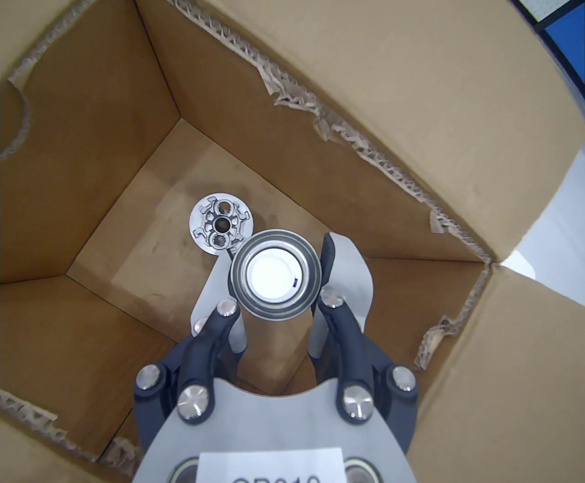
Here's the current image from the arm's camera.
Quick one: depth of the spray can at (x=273, y=276)? -> ~9.7 centimetres
Quick one: depth of the surface at (x=145, y=354)? -> ~20.7 centimetres
Quick one: depth of the surface at (x=52, y=287)? -> ~19.9 centimetres
Quick one: depth of the surface at (x=122, y=187)? -> ~23.2 centimetres
Quick one: depth of the surface at (x=152, y=361)? -> ~20.6 centimetres
